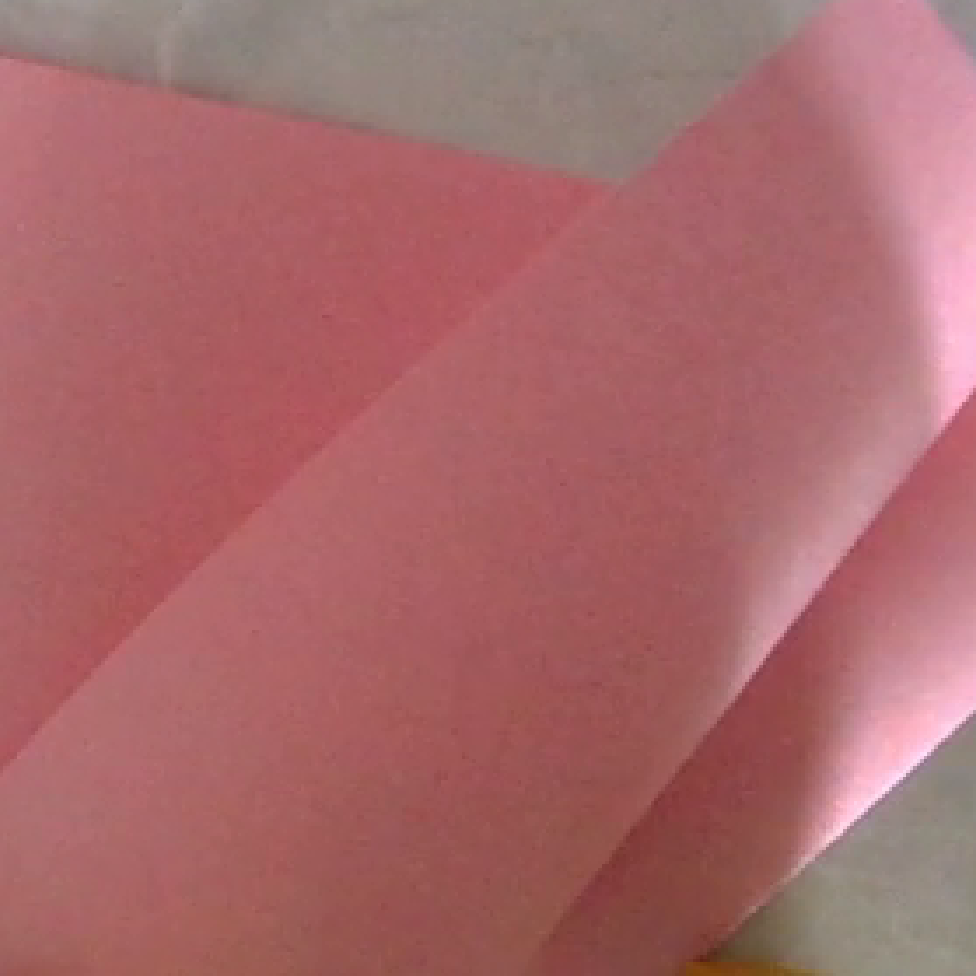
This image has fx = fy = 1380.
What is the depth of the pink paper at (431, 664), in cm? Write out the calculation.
Real size ≈ 3.3 cm
Endpoints: (235, 492), (624, 834)
Apparent size = √((624 - 235)² + (834 - 492)²) = 518 px
Depth = focal length · real size / apparent size = 1380 · 3.3 / 518 = 8.8 cm
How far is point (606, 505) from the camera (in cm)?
7.8
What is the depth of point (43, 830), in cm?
9.6
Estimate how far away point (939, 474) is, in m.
0.075
